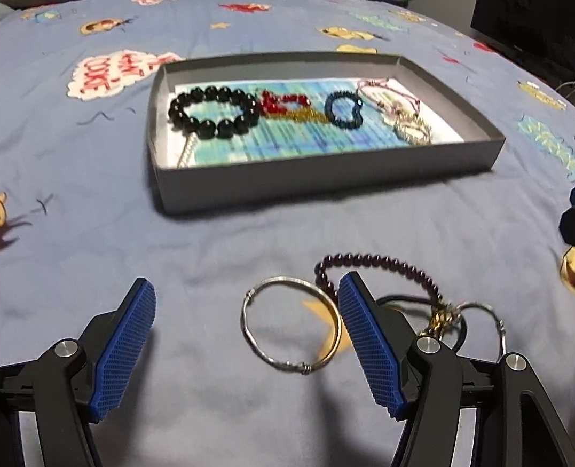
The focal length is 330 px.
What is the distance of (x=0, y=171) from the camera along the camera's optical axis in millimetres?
188

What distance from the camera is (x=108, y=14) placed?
1.786 feet

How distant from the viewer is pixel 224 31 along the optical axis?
0.483m

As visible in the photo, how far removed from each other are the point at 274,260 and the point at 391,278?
0.217 feet

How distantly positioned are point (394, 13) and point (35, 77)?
1.036 metres

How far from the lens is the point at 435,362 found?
0.073 metres

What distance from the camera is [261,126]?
0.274 meters

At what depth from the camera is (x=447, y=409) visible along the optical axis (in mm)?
58

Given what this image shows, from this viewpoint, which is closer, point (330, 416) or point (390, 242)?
point (330, 416)

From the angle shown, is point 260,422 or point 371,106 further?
point 371,106

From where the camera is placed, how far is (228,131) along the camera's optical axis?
0.832 feet

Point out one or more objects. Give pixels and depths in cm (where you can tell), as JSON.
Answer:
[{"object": "black monitor", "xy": [530, 17]}, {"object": "blue cartoon-print bedsheet", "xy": [88, 272], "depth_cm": 14.4}, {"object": "dark blue bracelet", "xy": [343, 108]}, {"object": "dark purple bead bracelet", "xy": [384, 264]}, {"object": "black bead bracelet", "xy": [213, 111]}, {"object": "silver bangle", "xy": [291, 325]}]

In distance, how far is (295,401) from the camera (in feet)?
0.427

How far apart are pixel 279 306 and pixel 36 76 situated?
0.430m

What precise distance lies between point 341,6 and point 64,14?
78.7 centimetres

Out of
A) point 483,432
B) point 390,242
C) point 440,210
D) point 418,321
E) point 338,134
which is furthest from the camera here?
point 338,134

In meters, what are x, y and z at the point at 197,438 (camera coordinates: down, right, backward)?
(0.084, -0.033, -0.110)

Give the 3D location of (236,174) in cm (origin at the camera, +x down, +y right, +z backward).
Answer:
(-3.4, -2.9, -18.6)
